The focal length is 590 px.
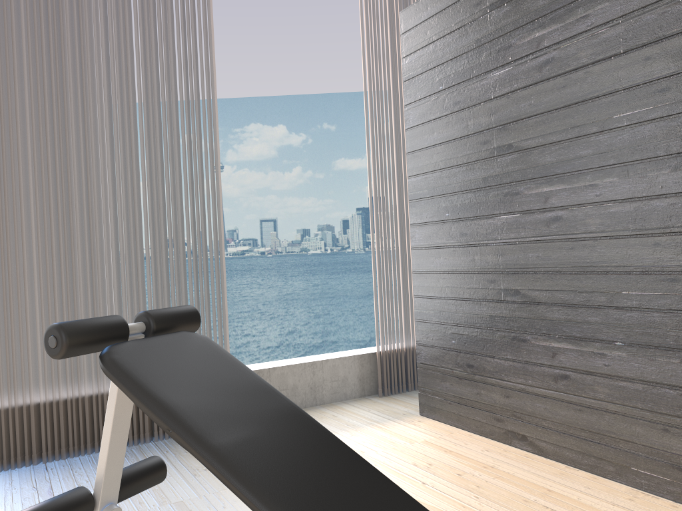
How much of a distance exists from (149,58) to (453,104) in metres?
1.51

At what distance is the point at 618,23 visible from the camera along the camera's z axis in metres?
2.05

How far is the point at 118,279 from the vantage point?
9.34 ft

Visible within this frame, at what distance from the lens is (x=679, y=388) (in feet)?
6.31

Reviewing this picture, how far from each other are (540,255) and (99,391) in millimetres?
2080

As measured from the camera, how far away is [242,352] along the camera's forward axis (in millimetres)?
32342

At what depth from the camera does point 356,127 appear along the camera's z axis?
32330mm

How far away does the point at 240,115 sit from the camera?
32.3m

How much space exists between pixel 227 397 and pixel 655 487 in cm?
155

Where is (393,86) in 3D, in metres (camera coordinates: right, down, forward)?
(0.33, -1.05, 3.67)

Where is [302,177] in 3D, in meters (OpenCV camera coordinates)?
(-2.13, -4.28, 32.34)

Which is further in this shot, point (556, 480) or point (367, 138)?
point (367, 138)

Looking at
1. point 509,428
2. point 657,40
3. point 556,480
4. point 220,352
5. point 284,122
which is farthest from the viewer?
point 284,122

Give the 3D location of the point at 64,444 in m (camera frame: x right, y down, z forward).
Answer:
(-1.26, 0.86, 2.70)

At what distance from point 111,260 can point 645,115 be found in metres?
2.36

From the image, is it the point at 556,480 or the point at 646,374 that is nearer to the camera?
the point at 646,374

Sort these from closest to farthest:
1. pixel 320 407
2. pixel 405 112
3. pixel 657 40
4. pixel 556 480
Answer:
pixel 657 40 → pixel 556 480 → pixel 405 112 → pixel 320 407

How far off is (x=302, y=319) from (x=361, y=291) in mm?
3604

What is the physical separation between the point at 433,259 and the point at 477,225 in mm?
361

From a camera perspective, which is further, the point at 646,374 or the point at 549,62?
the point at 549,62

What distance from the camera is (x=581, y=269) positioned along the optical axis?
2.22 metres

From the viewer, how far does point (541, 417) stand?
2419mm

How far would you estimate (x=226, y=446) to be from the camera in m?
1.19
